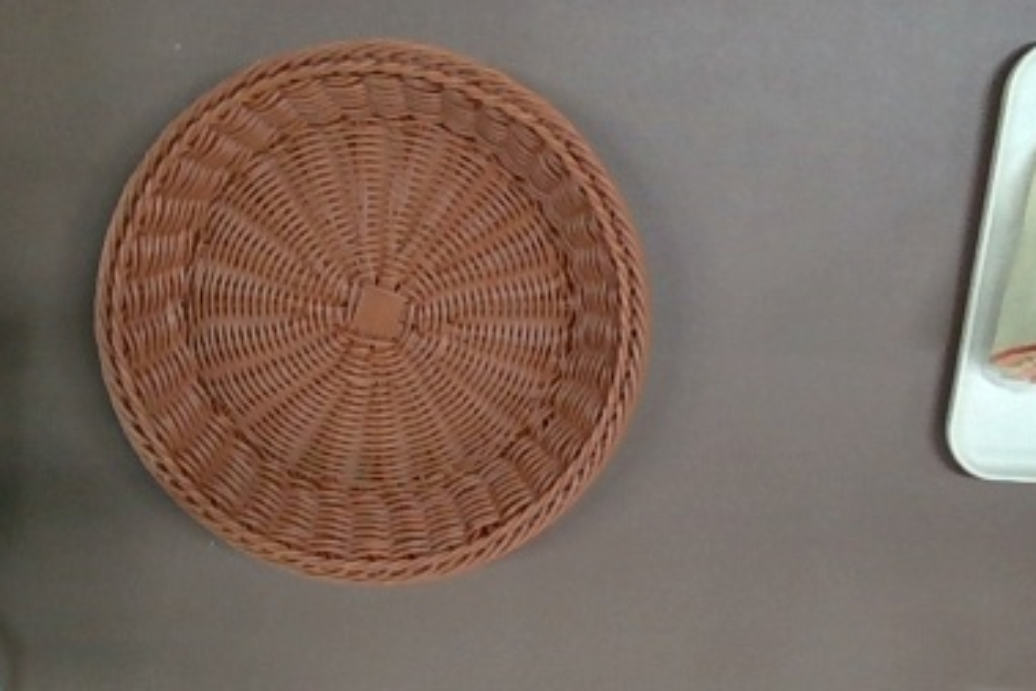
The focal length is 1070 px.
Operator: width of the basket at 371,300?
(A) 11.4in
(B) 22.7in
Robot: (A) 11.4in
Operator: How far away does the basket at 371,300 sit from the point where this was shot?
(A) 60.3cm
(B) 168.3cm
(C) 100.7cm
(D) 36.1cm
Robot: (A) 60.3cm
